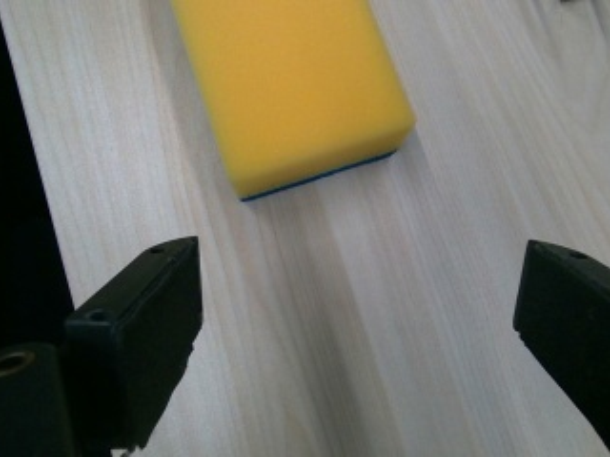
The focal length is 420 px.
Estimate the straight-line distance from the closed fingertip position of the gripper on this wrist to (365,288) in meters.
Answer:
0.063

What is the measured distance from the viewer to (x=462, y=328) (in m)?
0.170

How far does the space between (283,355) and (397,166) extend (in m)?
0.092

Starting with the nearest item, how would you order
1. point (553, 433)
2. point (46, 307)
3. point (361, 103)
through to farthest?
point (361, 103), point (553, 433), point (46, 307)

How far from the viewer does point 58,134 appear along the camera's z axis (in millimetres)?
175

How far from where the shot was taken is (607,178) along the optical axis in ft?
0.592

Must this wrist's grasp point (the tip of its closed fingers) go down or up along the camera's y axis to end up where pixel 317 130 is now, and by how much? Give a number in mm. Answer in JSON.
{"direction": "up", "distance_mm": 40}

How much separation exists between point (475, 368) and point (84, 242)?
167 mm

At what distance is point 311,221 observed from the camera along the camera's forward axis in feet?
0.570

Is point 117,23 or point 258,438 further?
point 117,23

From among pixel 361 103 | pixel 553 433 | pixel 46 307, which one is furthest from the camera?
pixel 46 307

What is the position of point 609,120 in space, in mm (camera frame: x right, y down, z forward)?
(139, -49, 184)

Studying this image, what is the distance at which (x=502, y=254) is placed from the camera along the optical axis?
174 mm

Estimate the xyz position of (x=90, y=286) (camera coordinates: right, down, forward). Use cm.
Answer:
(-8.5, 2.3, 16.7)

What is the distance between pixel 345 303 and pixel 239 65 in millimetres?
99

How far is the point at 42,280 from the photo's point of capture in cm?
29.2

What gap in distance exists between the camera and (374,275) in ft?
0.563

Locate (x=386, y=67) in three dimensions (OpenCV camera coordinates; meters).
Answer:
(0.029, -0.058, 0.148)

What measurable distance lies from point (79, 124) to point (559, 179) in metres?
0.209

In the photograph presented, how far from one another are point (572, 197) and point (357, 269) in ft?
0.334

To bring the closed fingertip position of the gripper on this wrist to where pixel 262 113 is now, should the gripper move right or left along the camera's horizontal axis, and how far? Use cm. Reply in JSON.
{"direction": "left", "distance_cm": 2.7}

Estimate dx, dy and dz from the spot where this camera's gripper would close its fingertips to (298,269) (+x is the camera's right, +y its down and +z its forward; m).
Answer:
(-0.015, 0.010, 0.059)

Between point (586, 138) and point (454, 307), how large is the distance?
3.90 inches

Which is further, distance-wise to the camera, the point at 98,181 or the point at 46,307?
the point at 46,307

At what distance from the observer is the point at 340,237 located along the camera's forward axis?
17.3 cm

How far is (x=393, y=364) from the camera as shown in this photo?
6.58 inches
